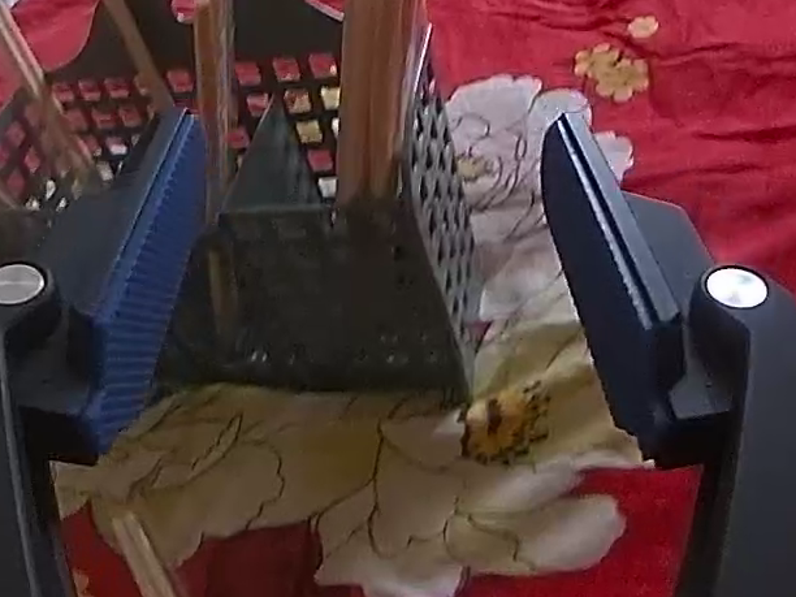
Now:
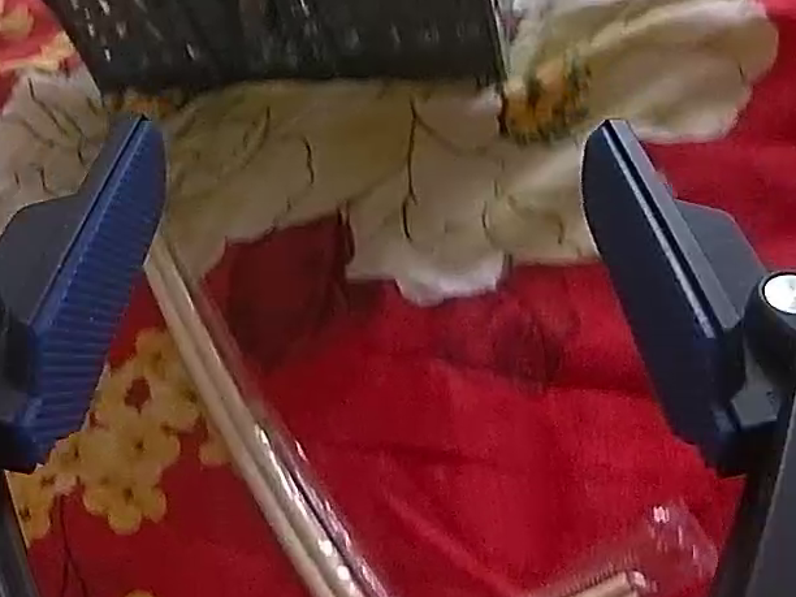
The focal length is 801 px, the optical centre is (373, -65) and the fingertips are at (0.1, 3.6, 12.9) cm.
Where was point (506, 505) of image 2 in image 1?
out of view
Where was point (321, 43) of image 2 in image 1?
[292, 355]
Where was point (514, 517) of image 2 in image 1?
out of view
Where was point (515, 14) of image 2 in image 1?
[481, 323]
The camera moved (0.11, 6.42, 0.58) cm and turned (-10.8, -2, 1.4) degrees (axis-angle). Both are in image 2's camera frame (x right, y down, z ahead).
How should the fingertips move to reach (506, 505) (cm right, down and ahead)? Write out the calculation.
Same point in image 1: out of view, so can't triangulate
Estimated depth ≈ 15.3 cm
Right of the camera ≈ 3.1 cm
Down from the camera ≈ 13.5 cm
Offset = (right, down, depth) - fingertips = (3.1, 13.5, 15.3) - (0.1, 3.6, 12.9) = (3.0, 9.9, 2.4) cm
Between the fingers? no
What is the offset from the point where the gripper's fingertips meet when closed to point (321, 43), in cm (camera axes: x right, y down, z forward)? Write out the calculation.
Same point in image 1: (292, 355)
Lens distortion: too large to triangulate
Estimated depth ≈ 27.8 cm
Right of the camera = (x - centre x) * depth / focal length = (321 - 373) * 27.8 / 801 = -1.8 cm
Down from the camera = (y - centre y) * depth / focal length = (43 - (-65)) * 27.8 / 801 = 3.7 cm
Offset = (right, down, depth) - fingertips = (-1.8, 3.7, 27.8) - (0.1, 3.6, 12.9) = (-1.9, 0.1, 14.9) cm
Between the fingers? no
